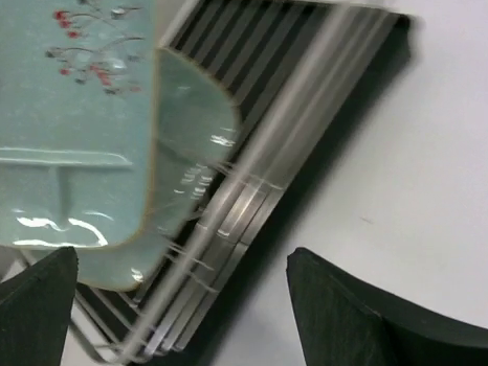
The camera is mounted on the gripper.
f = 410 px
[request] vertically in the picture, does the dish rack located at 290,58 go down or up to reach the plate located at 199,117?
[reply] Down
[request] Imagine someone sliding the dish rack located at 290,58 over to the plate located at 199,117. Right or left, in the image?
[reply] Left
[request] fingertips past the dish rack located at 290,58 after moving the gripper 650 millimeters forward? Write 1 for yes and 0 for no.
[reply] 1
